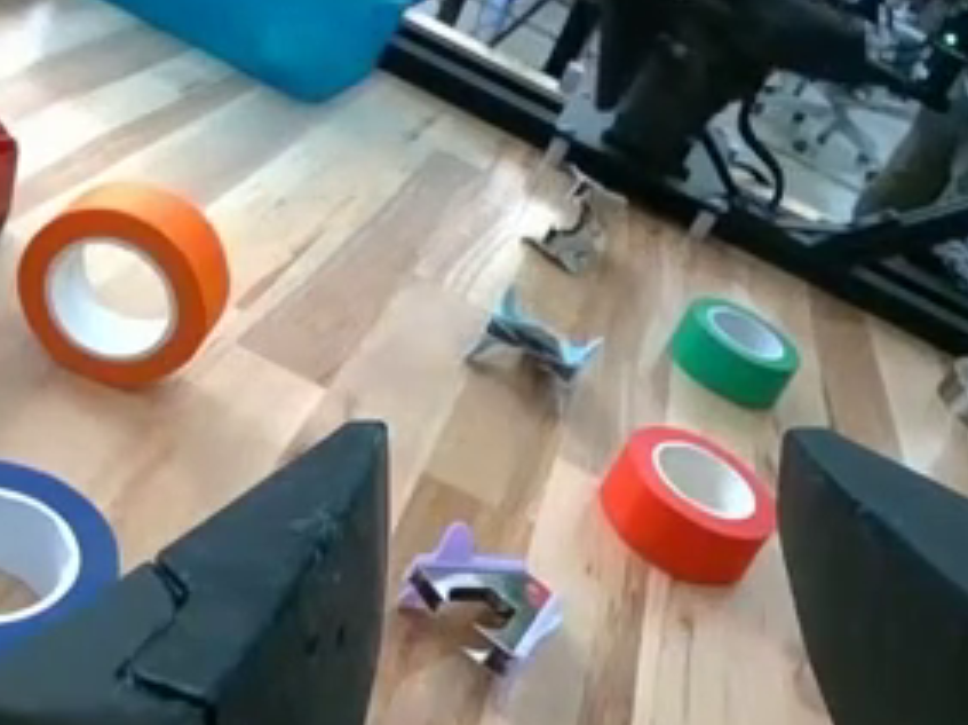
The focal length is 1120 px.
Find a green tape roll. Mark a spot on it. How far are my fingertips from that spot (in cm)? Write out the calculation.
Where the fingertips would meet: at (591, 497), depth ≈ 11.0 cm
Green tape roll: at (736, 355), depth ≈ 54.3 cm
Ahead = object depth - fingertip depth = 54.3 - 11.0 = 43.3 cm
Right of the fingertips ≈ 11.1 cm
Down from the fingertips ≈ 0.7 cm
Straight-line distance = √(ahead² + right² + down²) = √(43.3² + 11.1² + 0.7²) = 44.7 cm
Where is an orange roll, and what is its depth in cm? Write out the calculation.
Pixel: (125, 348)
Opposite edges: (46, 350), (206, 221)
Apparent size = √((206 - 46)² + (350 - 221)²) = 206 px
Physical size ≈ 6.7 cm
Depth = focal length × physical size / apparent size = 1120 × 6.7 / 206 = 36.4 cm
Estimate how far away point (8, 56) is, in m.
0.54
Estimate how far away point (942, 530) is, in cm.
8.1
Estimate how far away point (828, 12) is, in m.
0.51
